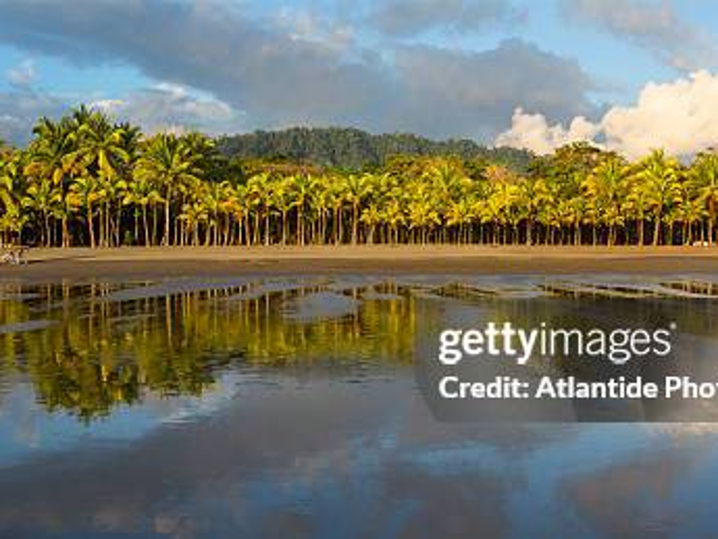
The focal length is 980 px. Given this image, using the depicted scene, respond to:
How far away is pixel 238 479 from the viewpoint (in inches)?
387

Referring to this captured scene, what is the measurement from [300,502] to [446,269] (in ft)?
159

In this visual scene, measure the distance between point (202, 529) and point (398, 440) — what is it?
3895 mm

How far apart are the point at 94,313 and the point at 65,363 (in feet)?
35.9

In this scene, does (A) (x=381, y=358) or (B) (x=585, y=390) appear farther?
(A) (x=381, y=358)

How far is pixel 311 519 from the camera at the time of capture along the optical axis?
28.0 feet

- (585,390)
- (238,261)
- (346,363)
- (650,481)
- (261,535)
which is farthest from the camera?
(238,261)

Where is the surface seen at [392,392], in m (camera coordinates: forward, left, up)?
(15.00, -0.50, -1.86)

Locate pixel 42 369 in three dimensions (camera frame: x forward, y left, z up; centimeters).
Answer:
(1702, 557, -176)

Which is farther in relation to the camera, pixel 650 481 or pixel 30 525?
pixel 650 481

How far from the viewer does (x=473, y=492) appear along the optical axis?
9.45 metres

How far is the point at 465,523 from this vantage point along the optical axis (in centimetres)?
847

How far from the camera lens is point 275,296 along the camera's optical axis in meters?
35.5

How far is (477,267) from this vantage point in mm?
60011

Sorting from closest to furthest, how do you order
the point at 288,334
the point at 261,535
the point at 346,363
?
the point at 261,535
the point at 346,363
the point at 288,334

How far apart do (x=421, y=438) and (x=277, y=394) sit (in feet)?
11.8

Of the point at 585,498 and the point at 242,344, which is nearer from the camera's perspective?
the point at 585,498

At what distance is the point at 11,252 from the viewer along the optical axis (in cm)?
6624

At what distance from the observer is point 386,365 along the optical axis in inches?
702

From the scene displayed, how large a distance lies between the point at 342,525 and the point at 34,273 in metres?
49.3

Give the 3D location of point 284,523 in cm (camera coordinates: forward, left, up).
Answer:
(842, 64, -218)

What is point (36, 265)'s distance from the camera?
209 ft

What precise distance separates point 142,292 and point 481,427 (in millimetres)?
27837
